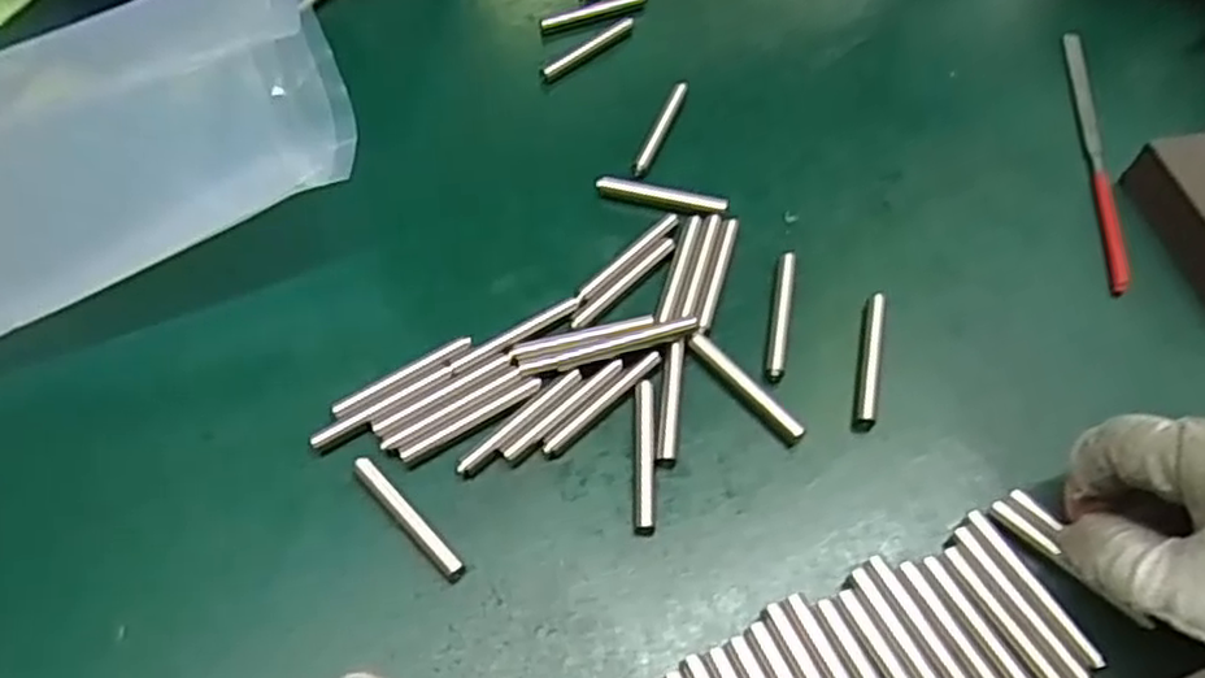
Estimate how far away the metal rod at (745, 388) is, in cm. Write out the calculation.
Endpoints: (692, 336), (800, 439)
Real size ≈ 5.7 cm
Size in the image = √((800 - 692)² + (439 - 336)²) = 149 px
Focal length ≈ 850 px
Distance from the camera = focal length × real size / size in the image = 850 × 5.7 / 149 = 32.5 cm
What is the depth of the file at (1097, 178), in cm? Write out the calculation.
Endpoints: (1072, 32), (1123, 293)
Real size ≈ 11.9 cm
Size in the image = √((1123 - 1072)² + (293 - 32)²) = 266 px
Distance from the camera = focal length × real size / size in the image = 850 × 11.9 / 266 = 38.0 cm
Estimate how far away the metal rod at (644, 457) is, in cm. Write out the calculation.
Endpoints: (645, 379), (644, 534)
Real size ≈ 5.7 cm
Size in the image = √((645 - 644)² + (534 - 379)²) = 155 px
Distance from the camera = focal length × real size / size in the image = 850 × 5.7 / 155 = 31.3 cm
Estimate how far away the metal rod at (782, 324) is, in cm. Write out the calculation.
Endpoints: (788, 251), (774, 383)
Real size ≈ 5.3 cm
Size in the image = √((788 - 774)² + (383 - 251)²) = 133 px
Distance from the camera = focal length × real size / size in the image = 850 × 5.3 / 133 = 33.9 cm
